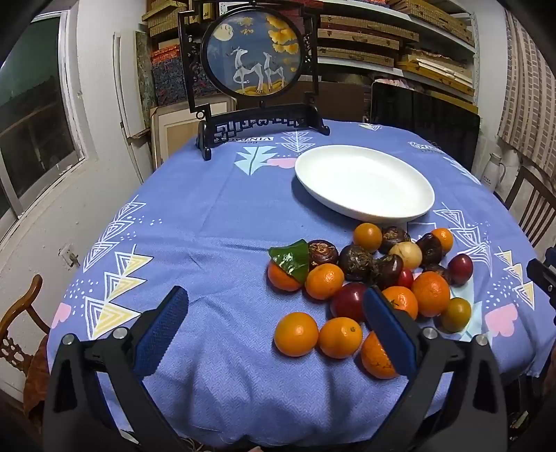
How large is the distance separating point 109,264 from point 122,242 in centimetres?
4.3

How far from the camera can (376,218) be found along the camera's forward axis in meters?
0.25

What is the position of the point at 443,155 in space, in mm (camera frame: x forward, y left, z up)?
(512, -554, 243)

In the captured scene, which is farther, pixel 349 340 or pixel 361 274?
pixel 361 274

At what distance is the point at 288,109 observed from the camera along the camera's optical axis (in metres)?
0.59

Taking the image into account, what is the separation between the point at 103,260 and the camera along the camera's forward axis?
0.23 m

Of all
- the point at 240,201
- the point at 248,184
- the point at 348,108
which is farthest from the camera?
the point at 348,108

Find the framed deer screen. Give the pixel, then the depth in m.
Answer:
[252, 55], 0.441 m

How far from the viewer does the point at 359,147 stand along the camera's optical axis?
1.414ft

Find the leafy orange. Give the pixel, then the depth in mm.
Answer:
(283, 275), 198 mm

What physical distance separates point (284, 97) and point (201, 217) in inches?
47.42

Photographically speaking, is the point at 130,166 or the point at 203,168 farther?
the point at 130,166

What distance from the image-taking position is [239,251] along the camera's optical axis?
0.26 m

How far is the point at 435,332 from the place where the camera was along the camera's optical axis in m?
0.06

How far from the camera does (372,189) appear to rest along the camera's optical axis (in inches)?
14.04

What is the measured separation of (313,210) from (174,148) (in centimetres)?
138.8

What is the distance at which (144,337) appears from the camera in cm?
6.2

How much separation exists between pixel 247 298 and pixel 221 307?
1.12 inches

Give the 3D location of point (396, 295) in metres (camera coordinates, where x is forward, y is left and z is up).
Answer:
(0.159, -0.105, -0.058)

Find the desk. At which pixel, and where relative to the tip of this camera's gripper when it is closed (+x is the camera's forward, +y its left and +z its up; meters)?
(209, 222), offset (0.173, 0.097, 0.045)
